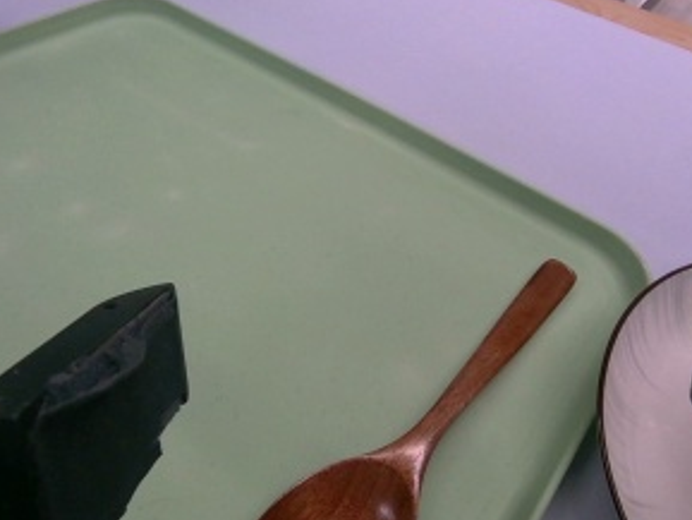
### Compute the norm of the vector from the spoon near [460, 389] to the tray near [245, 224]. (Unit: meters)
0.123

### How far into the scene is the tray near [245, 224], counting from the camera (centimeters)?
24.3

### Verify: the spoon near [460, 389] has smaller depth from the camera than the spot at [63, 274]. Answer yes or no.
Yes.

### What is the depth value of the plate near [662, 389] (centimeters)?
18.3

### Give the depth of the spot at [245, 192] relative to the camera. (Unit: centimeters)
25.6

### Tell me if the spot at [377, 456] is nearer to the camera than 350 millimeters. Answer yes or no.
Yes.

